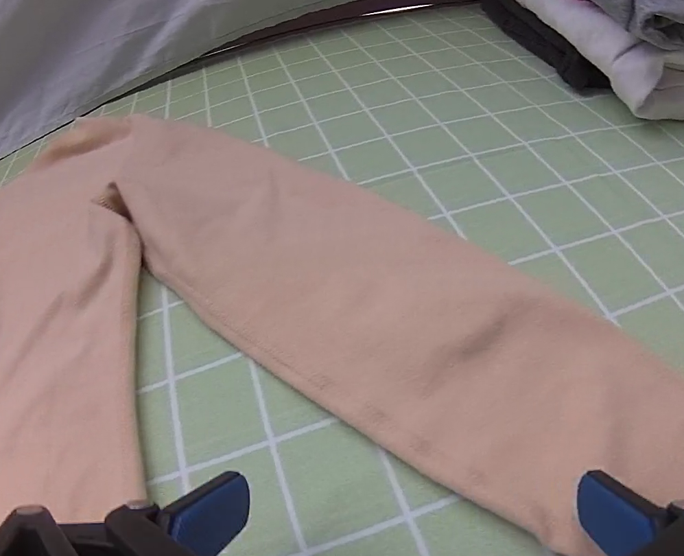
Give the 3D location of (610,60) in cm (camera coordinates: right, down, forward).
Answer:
(17.7, -15.8, 29.5)

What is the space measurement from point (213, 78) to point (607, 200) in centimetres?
39.1

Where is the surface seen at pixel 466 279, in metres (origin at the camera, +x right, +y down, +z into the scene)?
(0.057, 0.000, 0.230)

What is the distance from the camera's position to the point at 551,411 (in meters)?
0.177

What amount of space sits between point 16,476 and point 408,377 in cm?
19.0

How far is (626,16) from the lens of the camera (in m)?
0.261

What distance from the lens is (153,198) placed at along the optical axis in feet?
0.958

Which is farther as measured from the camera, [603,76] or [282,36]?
[282,36]

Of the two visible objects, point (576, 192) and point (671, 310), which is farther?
point (576, 192)

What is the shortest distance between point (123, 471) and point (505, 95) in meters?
0.352

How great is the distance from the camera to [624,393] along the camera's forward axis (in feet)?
0.570

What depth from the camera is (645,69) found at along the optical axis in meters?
0.278

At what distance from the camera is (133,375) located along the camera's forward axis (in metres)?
0.224

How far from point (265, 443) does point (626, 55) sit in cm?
32.4

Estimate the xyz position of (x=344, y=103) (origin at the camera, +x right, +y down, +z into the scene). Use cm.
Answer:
(-0.1, -13.6, 38.3)

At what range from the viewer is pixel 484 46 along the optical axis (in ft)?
1.456

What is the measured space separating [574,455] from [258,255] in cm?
18.0

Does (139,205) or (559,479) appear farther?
(139,205)

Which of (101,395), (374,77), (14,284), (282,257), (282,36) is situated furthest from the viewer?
(282,36)

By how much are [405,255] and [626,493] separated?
17.0cm

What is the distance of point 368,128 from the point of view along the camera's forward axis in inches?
13.68

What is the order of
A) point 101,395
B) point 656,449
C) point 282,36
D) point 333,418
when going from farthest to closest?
point 282,36
point 101,395
point 333,418
point 656,449

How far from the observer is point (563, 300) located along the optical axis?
8.27 inches
